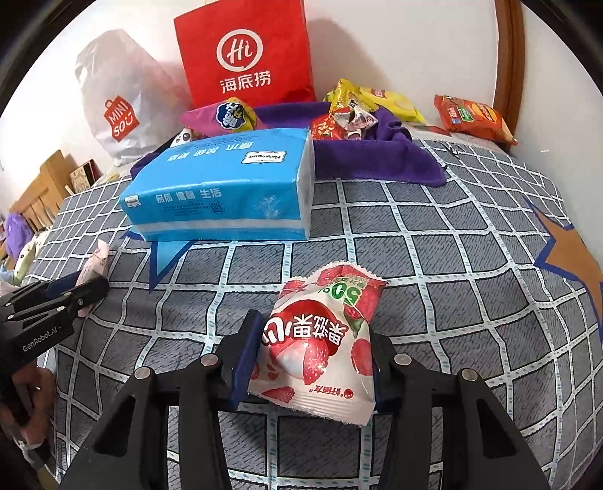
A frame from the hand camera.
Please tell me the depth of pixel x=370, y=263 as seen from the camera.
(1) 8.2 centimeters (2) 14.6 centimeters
(2) 14.6 centimeters
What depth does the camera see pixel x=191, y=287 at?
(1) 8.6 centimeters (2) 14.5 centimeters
(2) 14.5 centimeters
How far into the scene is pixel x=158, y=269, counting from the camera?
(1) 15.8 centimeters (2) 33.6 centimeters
(1) 15.8 centimeters
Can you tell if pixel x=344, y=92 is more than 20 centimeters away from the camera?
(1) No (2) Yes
(2) Yes
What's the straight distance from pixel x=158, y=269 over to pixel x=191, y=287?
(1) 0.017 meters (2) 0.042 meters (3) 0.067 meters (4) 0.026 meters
(2) 0.042 meters
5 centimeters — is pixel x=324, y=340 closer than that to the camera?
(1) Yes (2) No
(2) No
